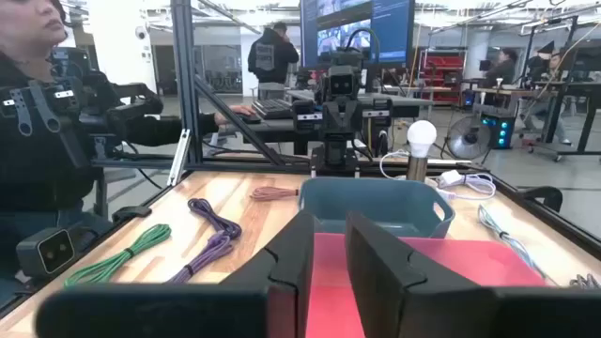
[INFO] fingertip distance (the teal bin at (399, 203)) (inches): 16
